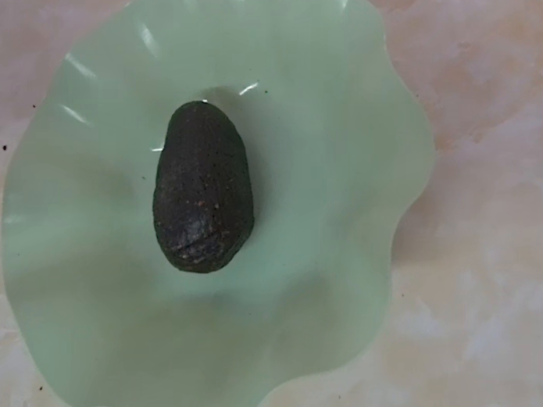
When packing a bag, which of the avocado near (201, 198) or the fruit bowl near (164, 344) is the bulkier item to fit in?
The fruit bowl
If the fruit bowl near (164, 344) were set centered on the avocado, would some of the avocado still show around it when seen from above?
No
